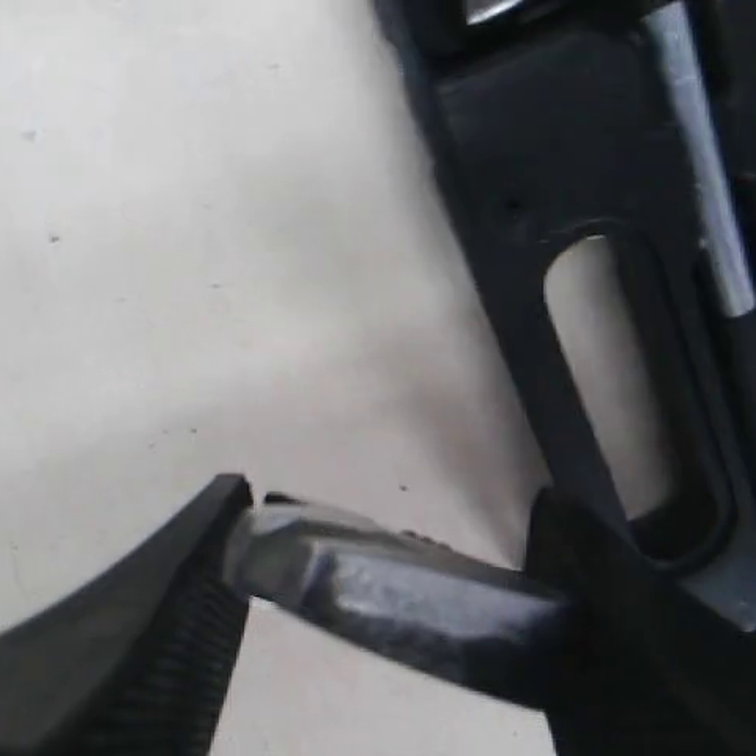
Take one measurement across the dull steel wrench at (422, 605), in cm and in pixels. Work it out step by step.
Actual size ≈ 4.3 cm
Opposite edges: (228, 536), (570, 658)
Size in the image = √((570 − 228)² + (658 − 536)²) = 363 px
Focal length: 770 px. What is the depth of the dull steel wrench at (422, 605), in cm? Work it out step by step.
Depth = focal length × actual size / size in the image = 770 × 4.3 / 363 = 9.1 cm
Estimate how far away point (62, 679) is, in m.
0.063
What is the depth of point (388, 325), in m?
0.214
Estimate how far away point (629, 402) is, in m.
0.228
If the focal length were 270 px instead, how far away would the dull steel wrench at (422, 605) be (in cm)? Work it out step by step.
Depth = focal length × actual size / size in the image = 270 × 4.3 / 363 = 3.2 cm
